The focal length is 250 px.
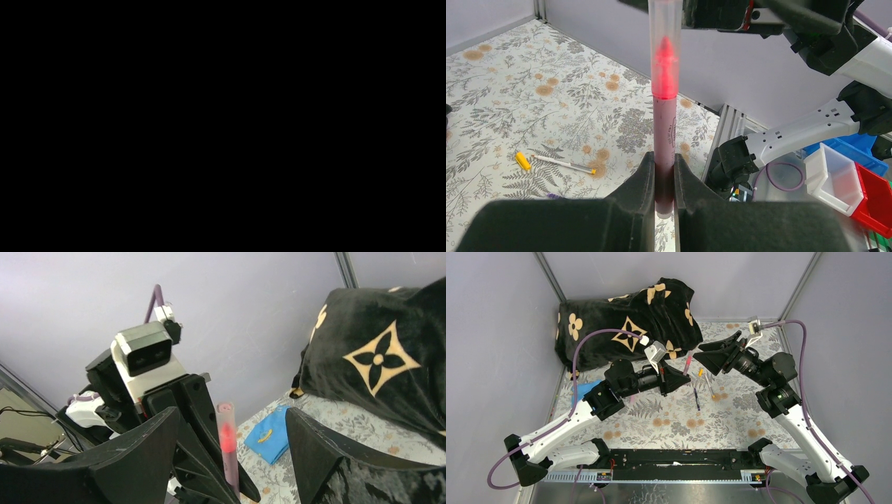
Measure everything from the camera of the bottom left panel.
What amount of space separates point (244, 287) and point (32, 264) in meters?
0.547

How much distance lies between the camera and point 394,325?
0.482m

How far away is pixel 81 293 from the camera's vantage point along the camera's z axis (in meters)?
0.670

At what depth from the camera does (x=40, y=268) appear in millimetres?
632

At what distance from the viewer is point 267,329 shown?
84.0cm

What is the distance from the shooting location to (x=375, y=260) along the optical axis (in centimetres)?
71.4

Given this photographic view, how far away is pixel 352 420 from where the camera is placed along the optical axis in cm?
63.5

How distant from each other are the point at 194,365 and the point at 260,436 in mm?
308

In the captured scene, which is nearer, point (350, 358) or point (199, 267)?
point (350, 358)

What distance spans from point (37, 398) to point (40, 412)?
0.144 feet

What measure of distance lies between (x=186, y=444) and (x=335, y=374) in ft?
1.631

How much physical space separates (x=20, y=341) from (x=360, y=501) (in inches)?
33.16

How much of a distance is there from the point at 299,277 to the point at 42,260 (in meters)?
0.716

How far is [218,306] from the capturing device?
772mm

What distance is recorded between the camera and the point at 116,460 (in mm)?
72

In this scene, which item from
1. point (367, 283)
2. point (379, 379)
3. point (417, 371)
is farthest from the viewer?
point (367, 283)

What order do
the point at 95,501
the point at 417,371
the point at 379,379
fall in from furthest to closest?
the point at 379,379 > the point at 417,371 > the point at 95,501

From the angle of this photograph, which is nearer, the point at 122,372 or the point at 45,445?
the point at 122,372

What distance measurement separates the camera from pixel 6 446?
116.5 centimetres

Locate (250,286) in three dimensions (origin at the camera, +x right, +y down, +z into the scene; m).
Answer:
(0.087, -0.283, 0.778)

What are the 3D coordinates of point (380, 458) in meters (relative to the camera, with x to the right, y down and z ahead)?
(0.046, 0.023, 0.071)

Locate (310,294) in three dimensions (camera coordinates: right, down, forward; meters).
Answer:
(0.294, -0.284, 0.834)

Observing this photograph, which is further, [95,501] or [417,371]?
[417,371]
